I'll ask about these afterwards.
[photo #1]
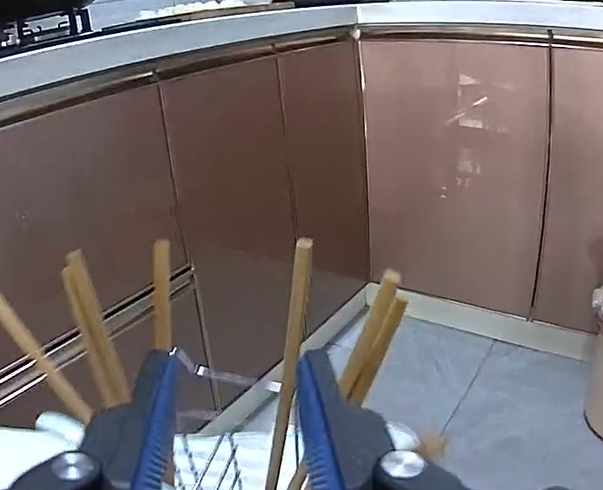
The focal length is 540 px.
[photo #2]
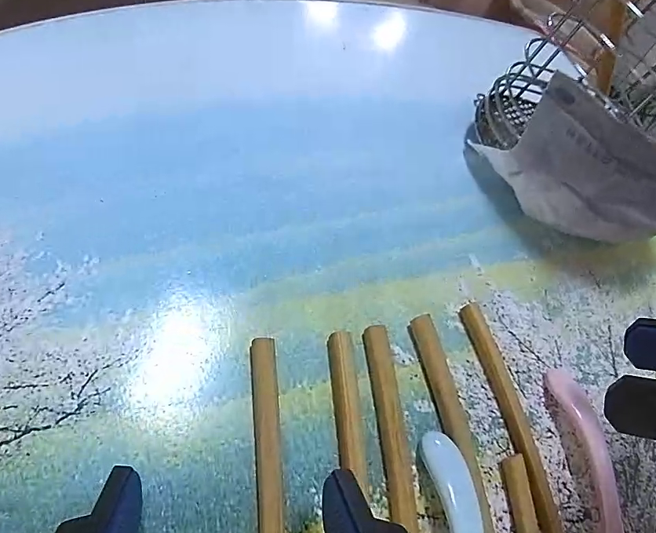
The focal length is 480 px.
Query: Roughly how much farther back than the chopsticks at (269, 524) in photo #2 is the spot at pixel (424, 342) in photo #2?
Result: about 4.6 cm
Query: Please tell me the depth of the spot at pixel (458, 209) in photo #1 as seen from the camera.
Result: about 118.2 cm
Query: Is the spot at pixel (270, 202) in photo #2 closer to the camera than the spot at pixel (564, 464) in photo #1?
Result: yep
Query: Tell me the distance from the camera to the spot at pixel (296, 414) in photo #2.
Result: about 15.0 cm
